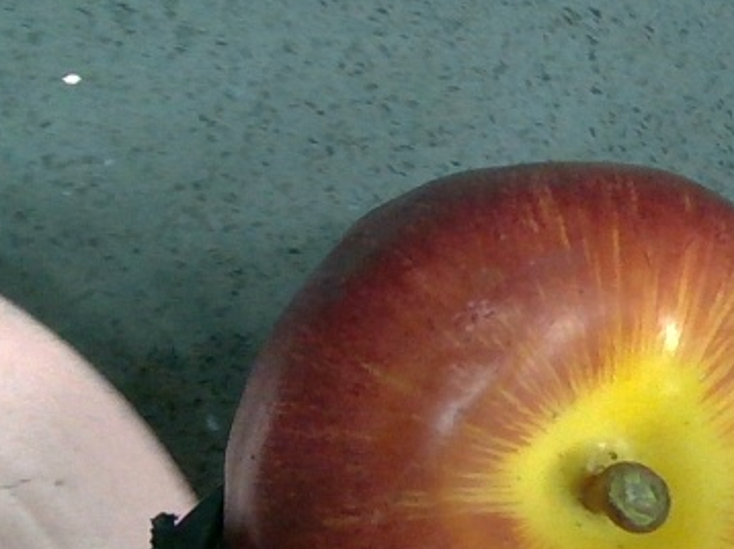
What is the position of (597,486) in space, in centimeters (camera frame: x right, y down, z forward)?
(2.1, 2.0, 7.3)

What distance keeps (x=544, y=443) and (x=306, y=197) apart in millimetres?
146

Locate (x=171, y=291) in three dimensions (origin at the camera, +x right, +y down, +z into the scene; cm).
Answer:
(-4.6, 0.5, 19.9)

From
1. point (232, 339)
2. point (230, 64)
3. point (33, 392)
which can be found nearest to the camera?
point (33, 392)

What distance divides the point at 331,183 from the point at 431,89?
0.133 ft

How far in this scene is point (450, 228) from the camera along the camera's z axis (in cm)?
8.2

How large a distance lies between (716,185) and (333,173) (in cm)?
11.0

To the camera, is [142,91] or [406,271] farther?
[142,91]

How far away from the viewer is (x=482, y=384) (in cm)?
7.3

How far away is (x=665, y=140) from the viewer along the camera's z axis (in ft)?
0.767

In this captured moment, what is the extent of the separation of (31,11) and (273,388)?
170 mm

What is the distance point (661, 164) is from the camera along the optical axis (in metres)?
0.231

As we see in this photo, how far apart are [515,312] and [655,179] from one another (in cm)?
2.5

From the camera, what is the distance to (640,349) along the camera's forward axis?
7.6 cm

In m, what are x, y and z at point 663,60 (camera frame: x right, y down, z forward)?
(0.088, -0.064, 0.243)

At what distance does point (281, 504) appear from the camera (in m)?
0.076

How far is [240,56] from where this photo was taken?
223 mm

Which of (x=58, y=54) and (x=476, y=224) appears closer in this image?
(x=476, y=224)

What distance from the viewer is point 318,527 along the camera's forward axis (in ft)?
0.241

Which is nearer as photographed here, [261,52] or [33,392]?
[33,392]

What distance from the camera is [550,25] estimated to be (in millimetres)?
242

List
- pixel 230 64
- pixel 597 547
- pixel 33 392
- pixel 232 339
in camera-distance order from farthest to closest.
pixel 230 64 > pixel 232 339 > pixel 33 392 > pixel 597 547
